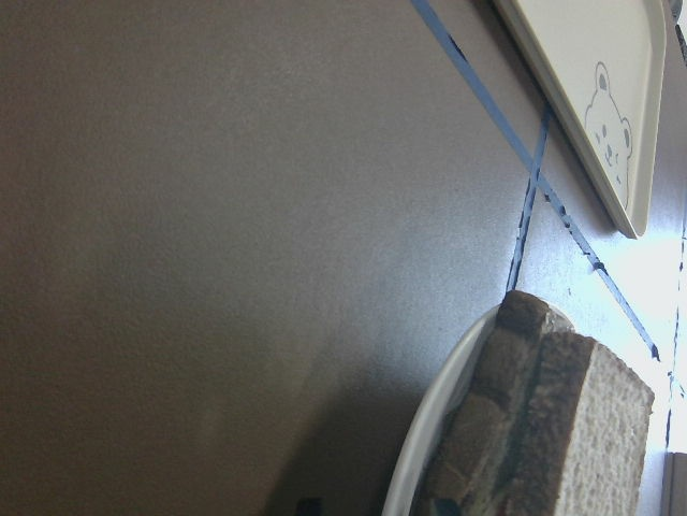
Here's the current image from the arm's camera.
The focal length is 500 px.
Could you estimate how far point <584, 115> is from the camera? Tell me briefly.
Maybe 35.0 cm.
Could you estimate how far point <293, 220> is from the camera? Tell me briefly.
Maybe 16.0 cm.
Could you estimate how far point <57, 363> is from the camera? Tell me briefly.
Maybe 11.0 cm.
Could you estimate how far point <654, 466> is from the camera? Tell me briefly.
Maybe 47.1 cm.
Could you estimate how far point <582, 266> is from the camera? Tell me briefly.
Maybe 34.4 cm.
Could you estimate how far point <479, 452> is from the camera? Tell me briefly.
Maybe 16.2 cm.
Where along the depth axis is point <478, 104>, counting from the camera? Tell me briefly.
About 24.6 cm.
